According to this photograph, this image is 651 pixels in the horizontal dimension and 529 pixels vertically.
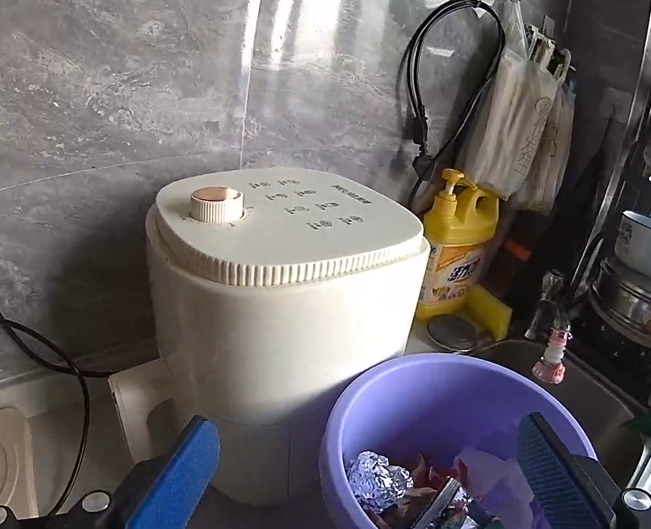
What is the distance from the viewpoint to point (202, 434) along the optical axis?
10.2cm

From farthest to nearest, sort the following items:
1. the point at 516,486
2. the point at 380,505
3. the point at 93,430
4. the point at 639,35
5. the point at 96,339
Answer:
the point at 639,35
the point at 96,339
the point at 93,430
the point at 516,486
the point at 380,505

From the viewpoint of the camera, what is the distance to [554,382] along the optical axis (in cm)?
48.1

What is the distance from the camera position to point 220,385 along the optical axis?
9.77 inches

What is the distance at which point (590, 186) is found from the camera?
598 mm

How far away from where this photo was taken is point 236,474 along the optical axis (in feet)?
0.972

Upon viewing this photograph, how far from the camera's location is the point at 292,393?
0.841 ft

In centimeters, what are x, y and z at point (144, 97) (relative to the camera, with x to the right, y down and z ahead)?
(-17.0, -15.8, 32.8)

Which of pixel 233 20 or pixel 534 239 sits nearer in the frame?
pixel 233 20

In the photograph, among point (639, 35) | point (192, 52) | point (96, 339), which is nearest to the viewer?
point (192, 52)

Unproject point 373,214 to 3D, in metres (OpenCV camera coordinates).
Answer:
(0.036, -0.038, 0.305)

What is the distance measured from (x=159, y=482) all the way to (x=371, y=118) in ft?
1.557

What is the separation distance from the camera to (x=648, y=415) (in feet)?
1.442

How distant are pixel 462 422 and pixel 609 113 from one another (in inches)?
24.12

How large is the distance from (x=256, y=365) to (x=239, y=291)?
0.052 meters

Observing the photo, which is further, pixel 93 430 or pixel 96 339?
pixel 96 339

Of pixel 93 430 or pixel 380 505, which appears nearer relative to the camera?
pixel 380 505

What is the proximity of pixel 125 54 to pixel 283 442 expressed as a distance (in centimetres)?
35.5

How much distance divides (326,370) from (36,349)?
33.9 cm

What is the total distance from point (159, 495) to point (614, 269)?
2.335ft

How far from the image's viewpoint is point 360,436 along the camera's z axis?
0.906ft

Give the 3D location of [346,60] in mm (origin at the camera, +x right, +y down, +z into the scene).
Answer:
(19, -236, 423)

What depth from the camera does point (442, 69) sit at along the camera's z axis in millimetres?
497
